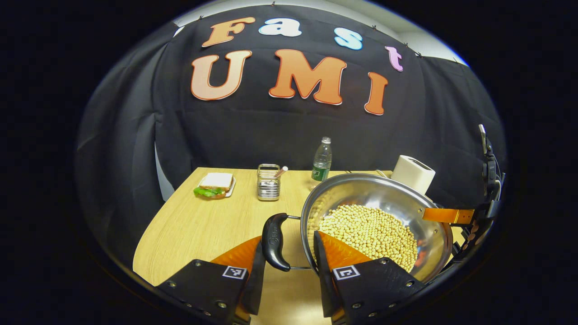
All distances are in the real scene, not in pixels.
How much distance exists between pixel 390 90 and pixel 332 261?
0.976 metres

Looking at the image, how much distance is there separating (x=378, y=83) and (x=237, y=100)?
767mm

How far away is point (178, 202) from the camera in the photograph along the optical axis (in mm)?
344

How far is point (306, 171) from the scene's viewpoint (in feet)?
2.280

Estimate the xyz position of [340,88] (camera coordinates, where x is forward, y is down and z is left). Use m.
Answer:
(0.584, -0.426, -0.257)

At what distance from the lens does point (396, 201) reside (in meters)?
0.220

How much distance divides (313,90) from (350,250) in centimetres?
69.0

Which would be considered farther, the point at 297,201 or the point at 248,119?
the point at 248,119

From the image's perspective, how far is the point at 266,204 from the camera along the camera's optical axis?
0.434 meters

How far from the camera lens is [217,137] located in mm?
646

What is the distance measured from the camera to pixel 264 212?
1.301 feet

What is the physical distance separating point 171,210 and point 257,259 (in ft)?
1.341

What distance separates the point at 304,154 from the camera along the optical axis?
74.2 cm

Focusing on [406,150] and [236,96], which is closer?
[236,96]

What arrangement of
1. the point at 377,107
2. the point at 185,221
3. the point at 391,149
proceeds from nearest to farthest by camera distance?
the point at 185,221 → the point at 377,107 → the point at 391,149

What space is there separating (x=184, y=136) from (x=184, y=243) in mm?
639

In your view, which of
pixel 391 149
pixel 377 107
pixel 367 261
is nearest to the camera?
pixel 367 261

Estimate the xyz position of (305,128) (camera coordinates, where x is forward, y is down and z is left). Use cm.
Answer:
(67.7, -19.9, -8.1)

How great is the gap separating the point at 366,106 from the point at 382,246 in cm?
75.3

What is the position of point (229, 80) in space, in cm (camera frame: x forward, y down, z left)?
(50.5, -43.4, 27.1)

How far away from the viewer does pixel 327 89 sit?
583mm

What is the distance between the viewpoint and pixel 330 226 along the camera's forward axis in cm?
19.3

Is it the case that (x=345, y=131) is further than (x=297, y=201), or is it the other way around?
(x=345, y=131)
